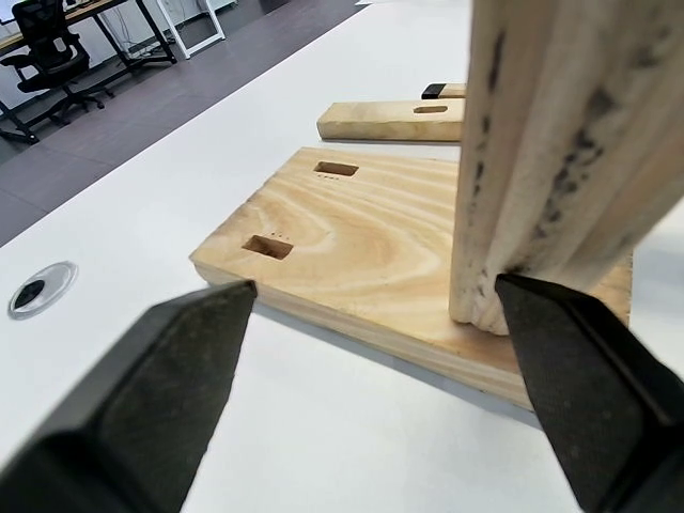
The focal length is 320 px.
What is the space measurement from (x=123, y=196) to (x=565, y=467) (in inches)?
15.50

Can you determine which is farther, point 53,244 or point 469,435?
point 53,244

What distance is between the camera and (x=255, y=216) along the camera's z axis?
0.21 metres

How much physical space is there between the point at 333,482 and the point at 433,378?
61mm

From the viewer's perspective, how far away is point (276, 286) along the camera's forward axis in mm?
172

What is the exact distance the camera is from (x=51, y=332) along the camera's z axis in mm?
221

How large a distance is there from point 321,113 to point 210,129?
0.14 m

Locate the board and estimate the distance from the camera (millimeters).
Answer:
[353, 236], 185 millimeters

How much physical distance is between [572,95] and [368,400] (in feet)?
0.44

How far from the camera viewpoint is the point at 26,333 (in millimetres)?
224

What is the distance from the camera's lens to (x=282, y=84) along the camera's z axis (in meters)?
0.45

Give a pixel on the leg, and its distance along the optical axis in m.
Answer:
(556, 140), 0.062 m

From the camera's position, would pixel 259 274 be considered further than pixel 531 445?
Yes

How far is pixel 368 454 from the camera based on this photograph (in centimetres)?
13.6

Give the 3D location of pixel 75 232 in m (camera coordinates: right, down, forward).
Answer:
(-0.254, -0.037, 0.295)

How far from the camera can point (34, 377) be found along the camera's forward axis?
0.653ft

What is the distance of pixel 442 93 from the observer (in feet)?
1.02

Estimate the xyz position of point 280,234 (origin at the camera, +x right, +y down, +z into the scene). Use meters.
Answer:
(-0.044, -0.023, 0.198)

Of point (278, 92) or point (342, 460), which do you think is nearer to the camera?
point (342, 460)
